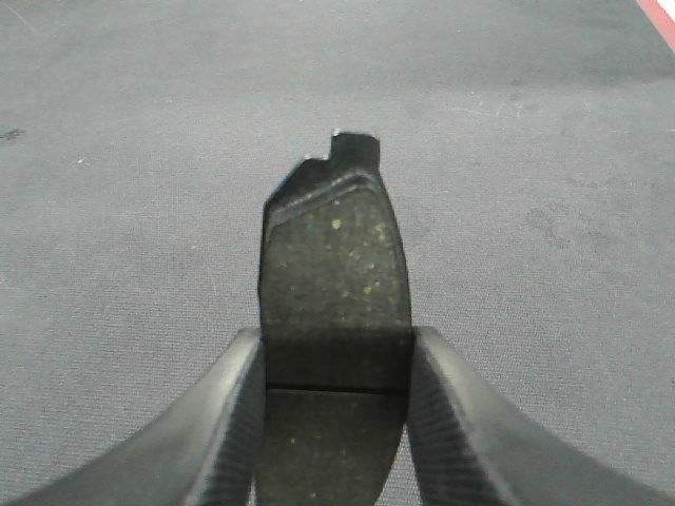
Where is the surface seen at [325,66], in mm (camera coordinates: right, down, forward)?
(-13, -198, 615)

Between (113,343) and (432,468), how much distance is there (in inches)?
12.18

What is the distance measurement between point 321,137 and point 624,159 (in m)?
0.274

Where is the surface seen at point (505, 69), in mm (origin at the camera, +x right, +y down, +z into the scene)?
(189, -186, 587)

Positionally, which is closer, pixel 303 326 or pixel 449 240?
pixel 303 326

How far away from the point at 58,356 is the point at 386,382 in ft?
1.003

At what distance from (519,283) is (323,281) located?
285 millimetres

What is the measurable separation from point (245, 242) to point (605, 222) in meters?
0.281

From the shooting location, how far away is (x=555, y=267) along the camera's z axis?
37.8 centimetres

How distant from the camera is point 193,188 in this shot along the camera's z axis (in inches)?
18.36

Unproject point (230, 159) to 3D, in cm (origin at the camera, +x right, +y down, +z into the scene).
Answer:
(-10.0, -7.2, 49.4)

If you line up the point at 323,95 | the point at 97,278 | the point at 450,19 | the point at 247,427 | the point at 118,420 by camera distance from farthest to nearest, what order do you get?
the point at 450,19 → the point at 323,95 → the point at 97,278 → the point at 118,420 → the point at 247,427

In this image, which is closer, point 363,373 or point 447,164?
point 363,373

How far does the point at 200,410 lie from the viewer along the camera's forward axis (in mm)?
86

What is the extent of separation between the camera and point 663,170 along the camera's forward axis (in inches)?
17.61

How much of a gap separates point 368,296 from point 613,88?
0.537 metres

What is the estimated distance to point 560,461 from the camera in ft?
0.232

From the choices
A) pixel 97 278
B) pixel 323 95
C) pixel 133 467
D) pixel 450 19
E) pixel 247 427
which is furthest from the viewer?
pixel 450 19

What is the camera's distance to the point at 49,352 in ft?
1.155

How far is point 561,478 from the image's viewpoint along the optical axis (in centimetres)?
6.6

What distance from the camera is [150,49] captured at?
674 millimetres

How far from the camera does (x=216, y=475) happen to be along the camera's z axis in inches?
2.80

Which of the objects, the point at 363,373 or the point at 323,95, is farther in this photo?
the point at 323,95
